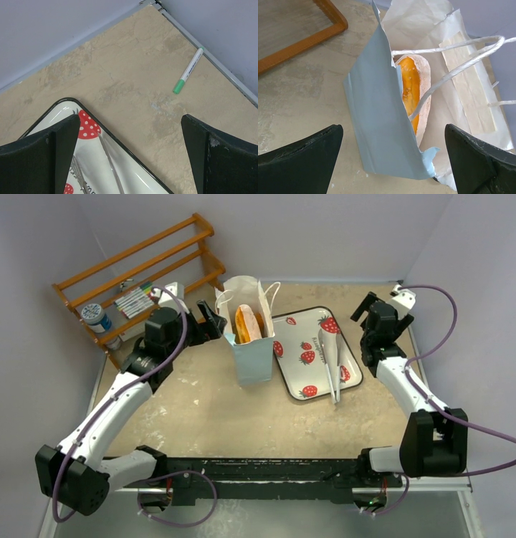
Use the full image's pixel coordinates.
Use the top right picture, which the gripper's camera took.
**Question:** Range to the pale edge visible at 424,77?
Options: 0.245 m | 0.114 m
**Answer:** 0.245 m

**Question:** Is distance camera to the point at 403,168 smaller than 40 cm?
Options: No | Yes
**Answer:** Yes

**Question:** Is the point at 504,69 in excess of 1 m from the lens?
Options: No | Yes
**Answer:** No

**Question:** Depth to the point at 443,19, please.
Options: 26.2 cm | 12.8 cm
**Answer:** 26.2 cm

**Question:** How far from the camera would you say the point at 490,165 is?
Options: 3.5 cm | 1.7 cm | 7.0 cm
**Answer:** 7.0 cm

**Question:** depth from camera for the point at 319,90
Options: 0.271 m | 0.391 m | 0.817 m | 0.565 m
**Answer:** 0.391 m

